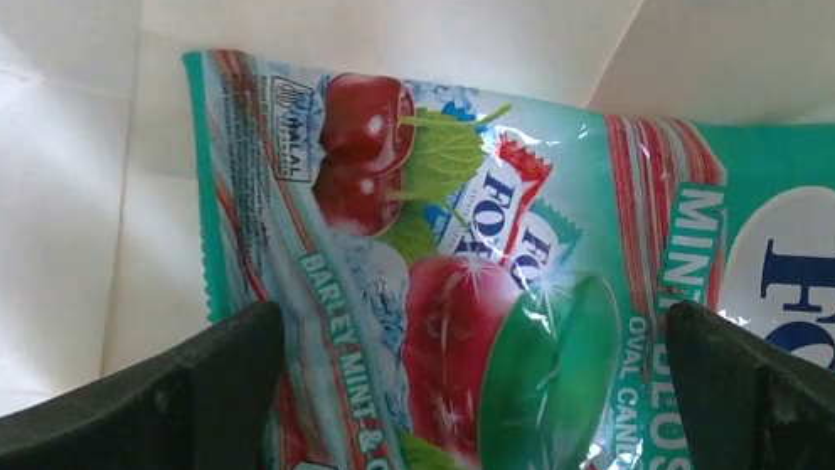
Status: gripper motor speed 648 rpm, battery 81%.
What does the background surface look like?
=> It is a pale, off-white surface with visible creases or seams.
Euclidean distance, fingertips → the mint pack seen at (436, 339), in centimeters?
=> About 1.7 cm.
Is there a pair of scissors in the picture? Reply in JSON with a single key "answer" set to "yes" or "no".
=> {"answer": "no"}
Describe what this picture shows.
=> A shiny green and red bag of candy, printed with cherries and leaves, lies on a pale surface with two dark gripper fingers in front of it.
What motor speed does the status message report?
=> The reported gripper motor speed is 648 rpm.
